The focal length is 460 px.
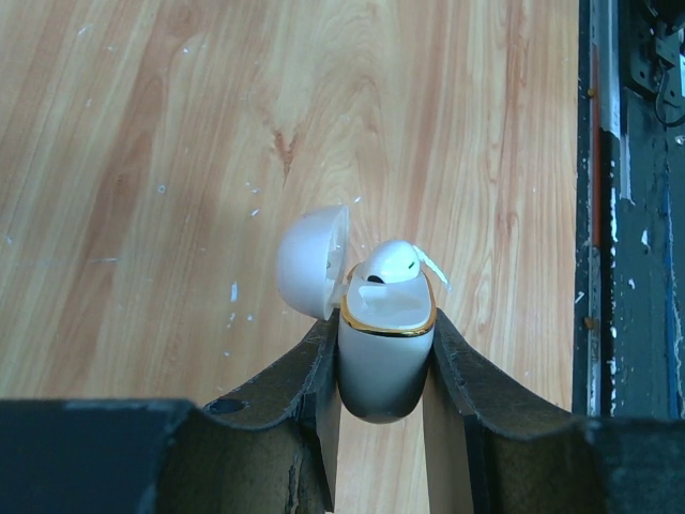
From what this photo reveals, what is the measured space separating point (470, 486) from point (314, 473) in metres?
0.025

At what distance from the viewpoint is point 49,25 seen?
205 mm

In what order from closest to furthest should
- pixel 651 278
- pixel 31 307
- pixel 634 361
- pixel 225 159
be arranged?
pixel 31 307 → pixel 225 159 → pixel 634 361 → pixel 651 278

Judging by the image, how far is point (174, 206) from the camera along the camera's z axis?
0.209 m

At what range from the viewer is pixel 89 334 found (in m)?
0.188

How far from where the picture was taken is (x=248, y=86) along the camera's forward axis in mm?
233

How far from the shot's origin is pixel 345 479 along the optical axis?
0.696ft

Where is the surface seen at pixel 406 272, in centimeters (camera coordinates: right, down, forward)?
(1.7, 0.4, 12.3)

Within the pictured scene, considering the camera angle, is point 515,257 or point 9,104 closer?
point 9,104

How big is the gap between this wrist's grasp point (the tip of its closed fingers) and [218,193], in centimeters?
10.9

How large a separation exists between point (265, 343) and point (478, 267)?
130 mm

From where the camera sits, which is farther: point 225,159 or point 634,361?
point 634,361

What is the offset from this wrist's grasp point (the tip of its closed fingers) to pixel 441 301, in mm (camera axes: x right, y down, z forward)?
(41, 6, 102)

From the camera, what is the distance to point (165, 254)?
20.4 cm

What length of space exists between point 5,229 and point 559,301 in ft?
0.933

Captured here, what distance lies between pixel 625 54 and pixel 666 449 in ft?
1.414

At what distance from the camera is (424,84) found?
0.905 ft

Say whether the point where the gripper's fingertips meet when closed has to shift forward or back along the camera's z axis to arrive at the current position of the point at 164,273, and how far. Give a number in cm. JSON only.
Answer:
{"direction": "forward", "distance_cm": 5.3}

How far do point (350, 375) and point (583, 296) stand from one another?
0.267m

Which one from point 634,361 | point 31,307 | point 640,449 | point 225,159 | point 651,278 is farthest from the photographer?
point 651,278

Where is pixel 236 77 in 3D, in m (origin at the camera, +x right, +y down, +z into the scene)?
(-0.051, -0.087, 0.231)

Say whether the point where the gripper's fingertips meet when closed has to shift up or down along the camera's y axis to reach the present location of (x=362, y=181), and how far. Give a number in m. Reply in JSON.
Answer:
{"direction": "up", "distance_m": 0.059}

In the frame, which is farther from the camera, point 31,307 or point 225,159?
point 225,159

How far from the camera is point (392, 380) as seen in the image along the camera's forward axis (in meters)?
0.100

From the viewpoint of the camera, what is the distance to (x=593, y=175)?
13.10 inches

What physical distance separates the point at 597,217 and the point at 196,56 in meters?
0.286

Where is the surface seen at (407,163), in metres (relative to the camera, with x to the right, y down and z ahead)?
(0.037, -0.053, 0.260)
